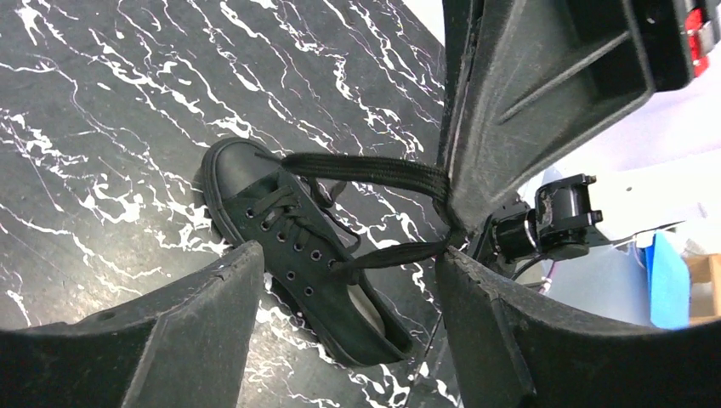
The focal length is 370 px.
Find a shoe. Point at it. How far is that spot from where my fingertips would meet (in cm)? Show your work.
Where the fingertips would meet: at (348, 251), depth ≈ 14.9 cm
Shoe: at (263, 212), depth ≈ 31.1 cm
Forward = object depth - fingertip depth = 31.1 - 14.9 = 16.2 cm
Right of the fingertips ≈ -7.4 cm
Down from the fingertips ≈ -1.4 cm
Distance = √(forward² + right² + down²) = √(16.2² + (-7.4)² + (-1.4)²) = 17.9 cm
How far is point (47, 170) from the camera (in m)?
0.279
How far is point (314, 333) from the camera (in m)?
0.348
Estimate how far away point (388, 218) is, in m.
0.441
